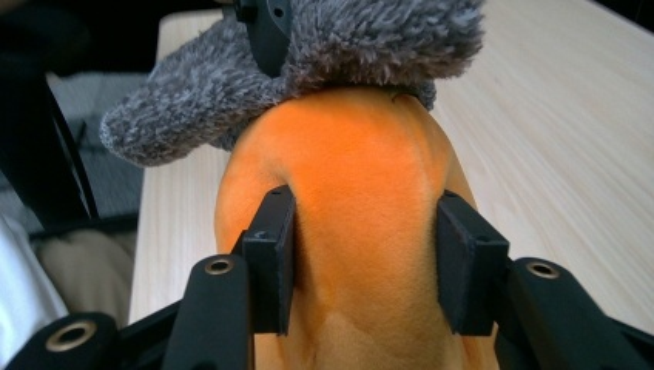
Prompt: How far does pixel (117, 238) lie from the point of view of this shot?
Response: 0.316 m

Prompt: how far between pixel (48, 16) and the orange plush ball at (347, 185)
Response: 0.362 m

Prompt: What is the distance between pixel (209, 17) and pixel (117, 238), measured point to point?
Response: 0.288 m

Prompt: what's the gap in depth from the orange plush ball at (347, 185) to pixel (276, 67)
Response: 0.023 m

Prompt: Compare the depth of pixel (565, 232) and pixel (60, 39); which is closer to the camera?
Response: pixel (565, 232)

Prompt: Distance of pixel (209, 17) from the lens?
Response: 0.423 m

